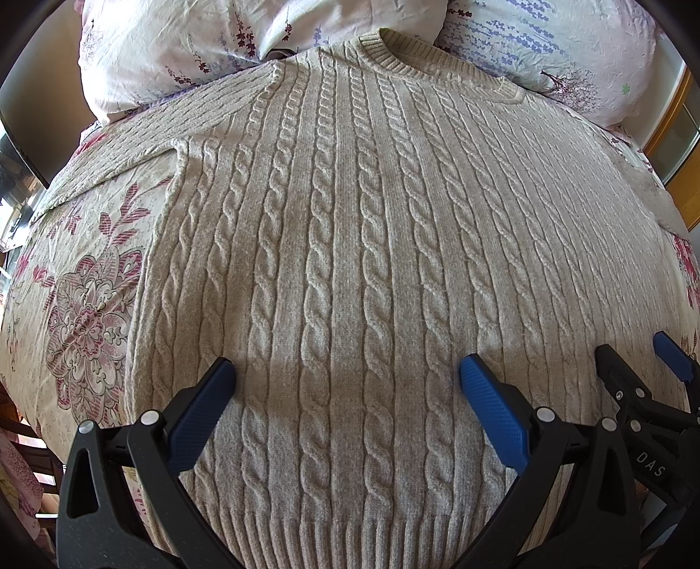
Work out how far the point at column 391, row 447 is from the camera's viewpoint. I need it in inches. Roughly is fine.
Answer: 4 in.
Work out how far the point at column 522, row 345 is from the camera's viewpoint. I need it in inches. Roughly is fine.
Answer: 4 in.
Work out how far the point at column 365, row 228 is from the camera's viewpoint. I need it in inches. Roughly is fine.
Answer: 5 in.
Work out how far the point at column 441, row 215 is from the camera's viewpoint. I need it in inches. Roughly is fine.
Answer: 5 in.
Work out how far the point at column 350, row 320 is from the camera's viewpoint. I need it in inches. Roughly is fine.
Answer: 4 in.
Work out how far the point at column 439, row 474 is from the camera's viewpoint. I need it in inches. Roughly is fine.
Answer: 3 in.
